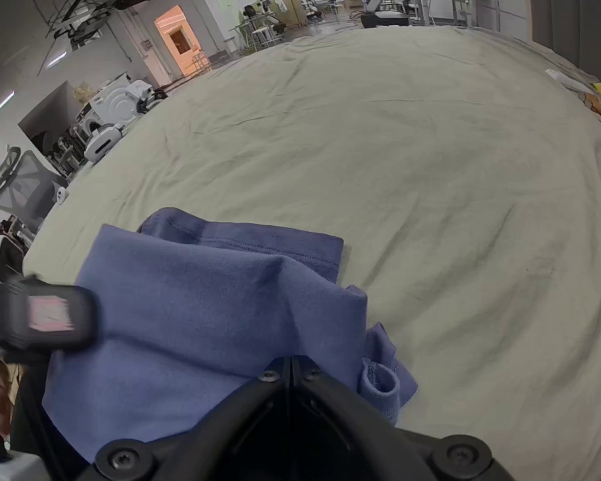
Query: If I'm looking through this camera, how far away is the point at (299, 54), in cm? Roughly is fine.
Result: About 52 cm.
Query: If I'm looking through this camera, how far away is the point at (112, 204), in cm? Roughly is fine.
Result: About 32 cm.
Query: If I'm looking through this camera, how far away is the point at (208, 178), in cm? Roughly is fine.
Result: About 24 cm.
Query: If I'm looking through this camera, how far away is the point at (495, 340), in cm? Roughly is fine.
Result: About 9 cm.
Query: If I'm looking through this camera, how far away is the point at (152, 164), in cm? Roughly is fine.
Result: About 34 cm.
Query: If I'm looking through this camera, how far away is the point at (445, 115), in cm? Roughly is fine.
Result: About 20 cm.
